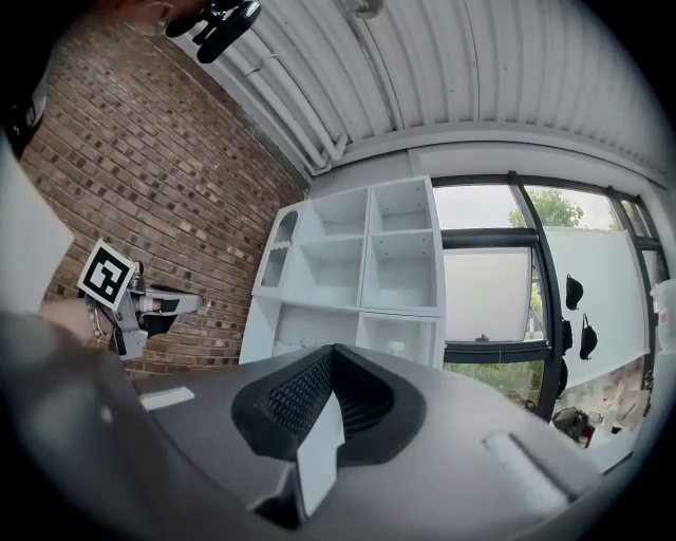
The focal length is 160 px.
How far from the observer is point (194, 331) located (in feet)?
2.232

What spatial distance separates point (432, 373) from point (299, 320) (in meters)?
1.069

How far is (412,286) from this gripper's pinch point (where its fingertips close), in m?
0.748

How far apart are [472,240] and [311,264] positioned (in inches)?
46.96

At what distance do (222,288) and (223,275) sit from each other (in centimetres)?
8.5

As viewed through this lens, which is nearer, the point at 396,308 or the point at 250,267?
the point at 396,308

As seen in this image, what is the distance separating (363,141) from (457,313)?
1749 millimetres

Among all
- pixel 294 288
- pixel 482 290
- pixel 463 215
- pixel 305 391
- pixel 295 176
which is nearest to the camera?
pixel 305 391

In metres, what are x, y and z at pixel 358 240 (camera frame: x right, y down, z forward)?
(0.100, -0.125, 0.725)

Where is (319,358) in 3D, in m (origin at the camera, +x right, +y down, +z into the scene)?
(-0.011, 0.057, 0.091)

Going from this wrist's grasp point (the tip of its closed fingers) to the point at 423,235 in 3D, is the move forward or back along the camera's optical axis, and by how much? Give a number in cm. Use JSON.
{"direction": "forward", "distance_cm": 48.0}

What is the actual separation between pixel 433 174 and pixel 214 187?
180.7cm

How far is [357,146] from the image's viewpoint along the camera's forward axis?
135.3cm

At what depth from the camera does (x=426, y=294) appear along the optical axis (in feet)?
2.314

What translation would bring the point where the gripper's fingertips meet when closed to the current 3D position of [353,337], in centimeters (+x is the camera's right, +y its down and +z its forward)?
(9.9, 34.3, 74.7)

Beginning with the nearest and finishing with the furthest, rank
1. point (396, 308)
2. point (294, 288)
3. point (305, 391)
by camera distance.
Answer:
1. point (305, 391)
2. point (396, 308)
3. point (294, 288)

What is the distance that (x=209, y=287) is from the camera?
781mm

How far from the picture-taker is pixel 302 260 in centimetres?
90.3

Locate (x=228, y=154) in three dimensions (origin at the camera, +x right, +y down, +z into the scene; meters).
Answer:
(-0.733, -0.764, 0.820)

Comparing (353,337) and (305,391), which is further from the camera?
(353,337)

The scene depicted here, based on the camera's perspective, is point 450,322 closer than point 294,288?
No

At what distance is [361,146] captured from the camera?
1325mm

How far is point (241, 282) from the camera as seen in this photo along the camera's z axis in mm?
972

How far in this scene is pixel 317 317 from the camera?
0.991m

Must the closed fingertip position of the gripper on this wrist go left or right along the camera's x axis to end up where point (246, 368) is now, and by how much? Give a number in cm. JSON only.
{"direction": "left", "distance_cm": 4.2}

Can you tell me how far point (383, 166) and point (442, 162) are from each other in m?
0.541

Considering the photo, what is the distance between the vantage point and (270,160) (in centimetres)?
114.9
